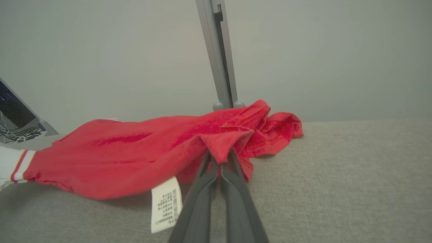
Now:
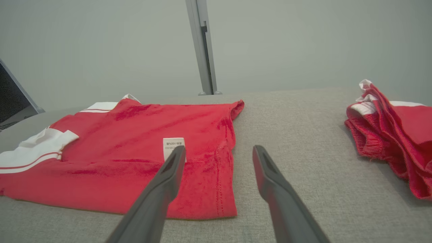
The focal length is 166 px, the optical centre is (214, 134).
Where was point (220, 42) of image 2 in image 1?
[242, 33]
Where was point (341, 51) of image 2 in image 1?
out of view
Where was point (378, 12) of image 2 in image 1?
out of view
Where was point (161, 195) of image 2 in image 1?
on the gripper
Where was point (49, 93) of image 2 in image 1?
[50, 108]
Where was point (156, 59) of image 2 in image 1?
[158, 62]
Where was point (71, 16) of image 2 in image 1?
[52, 18]
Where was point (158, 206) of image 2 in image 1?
on the gripper
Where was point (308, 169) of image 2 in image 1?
out of view
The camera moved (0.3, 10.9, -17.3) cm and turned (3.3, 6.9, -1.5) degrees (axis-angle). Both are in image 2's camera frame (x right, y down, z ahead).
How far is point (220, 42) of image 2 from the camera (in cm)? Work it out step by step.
Same point in image 1: (242, 33)
Lens distortion: small
Without the rotation = (242, 33) rotated by (-3.3, -6.9, 1.5) degrees = (224, 47)
Parallax in y = 47 - 42 = 5 px, too small to triangulate
Estimated depth ≈ 62.4 cm
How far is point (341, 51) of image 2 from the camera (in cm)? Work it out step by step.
Same point in image 1: out of view, so can't triangulate
Estimated depth ≈ 58.4 cm
